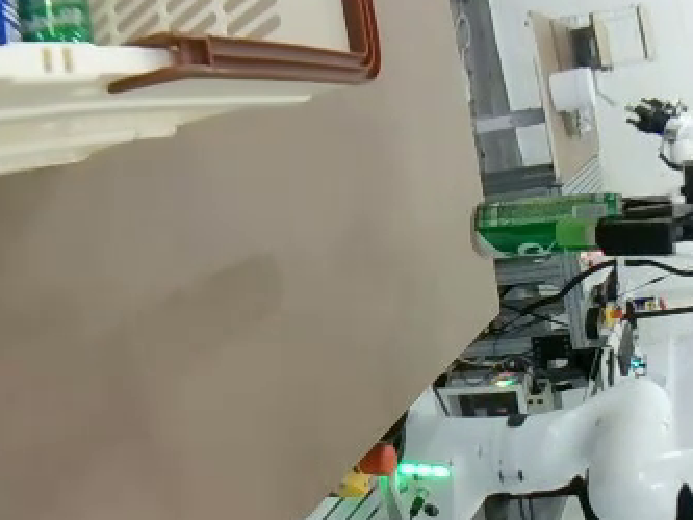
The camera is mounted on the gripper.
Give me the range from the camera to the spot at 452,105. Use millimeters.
1064 mm
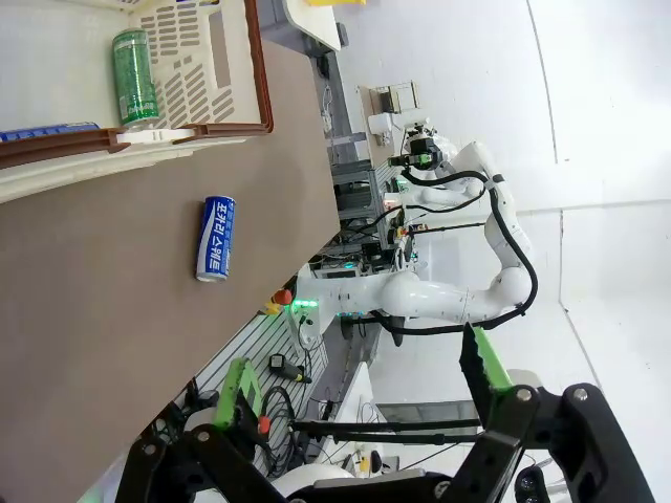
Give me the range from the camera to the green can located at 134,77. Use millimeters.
399 mm
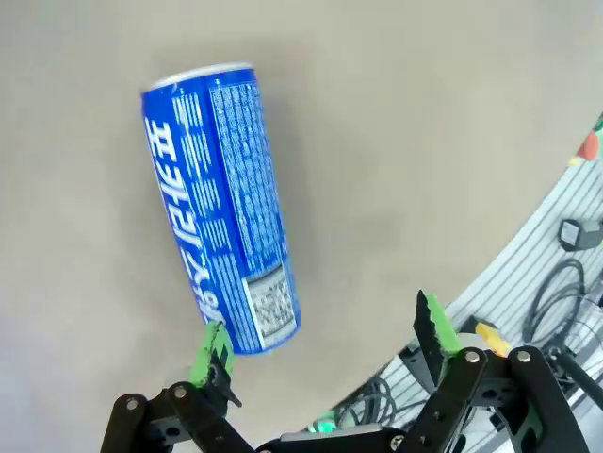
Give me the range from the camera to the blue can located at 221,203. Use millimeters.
132 mm
